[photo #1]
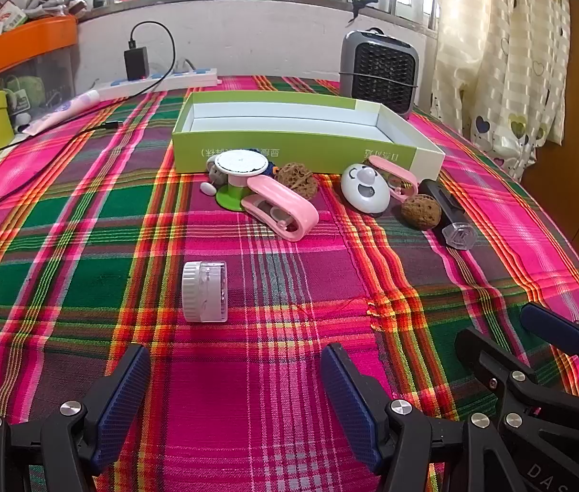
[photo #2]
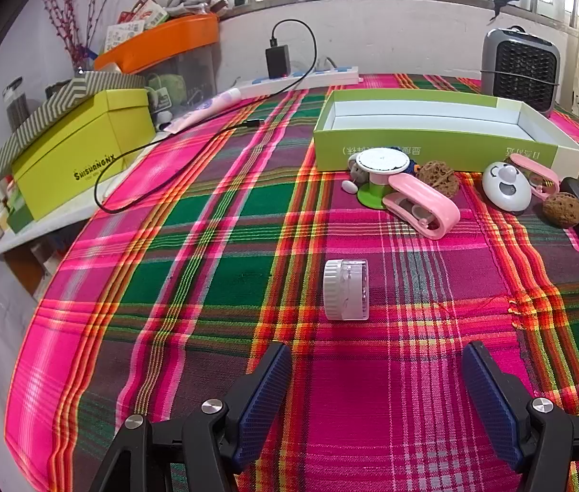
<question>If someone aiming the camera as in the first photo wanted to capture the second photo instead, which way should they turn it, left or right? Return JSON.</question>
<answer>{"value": "left"}</answer>
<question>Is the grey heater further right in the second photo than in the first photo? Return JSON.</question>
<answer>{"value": "yes"}</answer>
